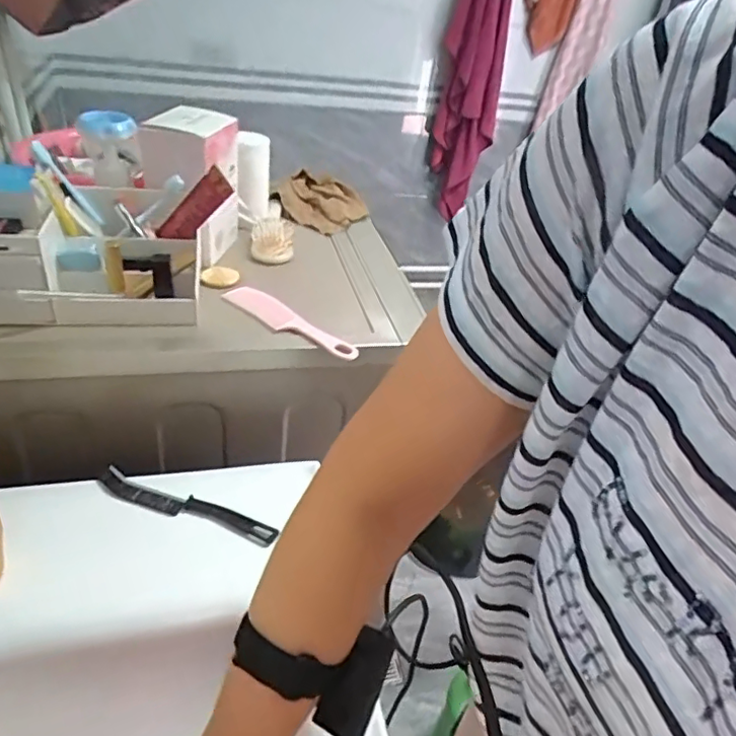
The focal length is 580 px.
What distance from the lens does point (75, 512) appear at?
64.6cm

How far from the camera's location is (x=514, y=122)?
2001 mm

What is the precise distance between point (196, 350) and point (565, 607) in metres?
0.527

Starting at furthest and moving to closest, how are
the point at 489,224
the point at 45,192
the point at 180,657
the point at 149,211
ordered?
the point at 149,211, the point at 45,192, the point at 180,657, the point at 489,224

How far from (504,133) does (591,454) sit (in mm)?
1982

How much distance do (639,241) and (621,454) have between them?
0.081 metres

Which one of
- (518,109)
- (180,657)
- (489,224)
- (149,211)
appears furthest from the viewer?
(518,109)

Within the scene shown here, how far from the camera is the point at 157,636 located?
1.778 feet

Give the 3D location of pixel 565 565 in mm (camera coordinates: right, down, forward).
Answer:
(83, 83, 243)

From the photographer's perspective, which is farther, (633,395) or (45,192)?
(45,192)

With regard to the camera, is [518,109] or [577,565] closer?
[577,565]

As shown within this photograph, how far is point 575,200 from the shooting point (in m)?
0.230

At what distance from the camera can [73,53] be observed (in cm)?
127.8

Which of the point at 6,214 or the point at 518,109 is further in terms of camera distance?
the point at 518,109

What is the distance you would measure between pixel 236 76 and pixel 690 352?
159.9 centimetres

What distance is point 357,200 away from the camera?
1.058 metres

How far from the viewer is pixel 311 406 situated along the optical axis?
2.475ft

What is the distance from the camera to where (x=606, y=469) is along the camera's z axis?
0.232m

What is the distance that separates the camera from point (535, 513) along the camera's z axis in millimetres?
294

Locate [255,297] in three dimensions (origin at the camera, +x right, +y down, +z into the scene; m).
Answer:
(-0.149, -0.093, 0.768)

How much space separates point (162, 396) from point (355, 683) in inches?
16.75

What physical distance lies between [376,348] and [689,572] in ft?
1.790

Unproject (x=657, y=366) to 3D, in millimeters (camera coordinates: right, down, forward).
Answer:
(105, -1, 211)
